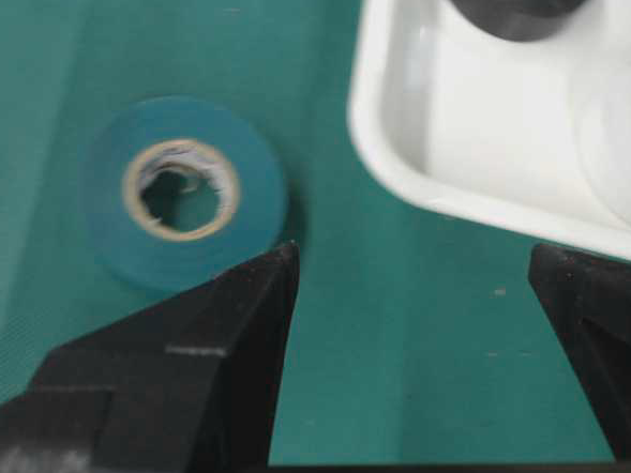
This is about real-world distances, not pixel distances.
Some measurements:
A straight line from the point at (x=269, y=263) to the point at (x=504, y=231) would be 17.2cm long.
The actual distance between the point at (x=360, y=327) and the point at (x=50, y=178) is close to 12.5cm.
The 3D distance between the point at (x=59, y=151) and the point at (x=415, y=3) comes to 16.3cm.
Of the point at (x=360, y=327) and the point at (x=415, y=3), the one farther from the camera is the point at (x=415, y=3).
